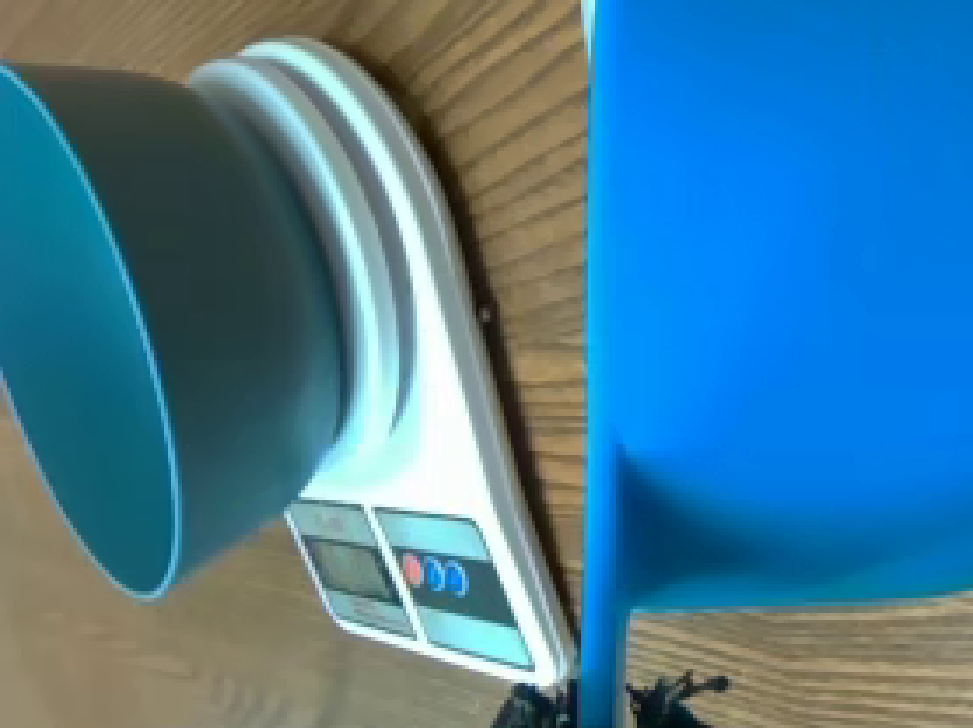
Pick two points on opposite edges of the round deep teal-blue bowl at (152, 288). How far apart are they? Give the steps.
Physical size ≈ 14.0 cm
Opposite edges: (78, 66), (236, 541)
Size in the image = √((236 - 78)² + (541 - 66)²) = 501 px
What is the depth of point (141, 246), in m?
0.283
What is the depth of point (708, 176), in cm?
8.9
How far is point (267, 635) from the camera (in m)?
0.568
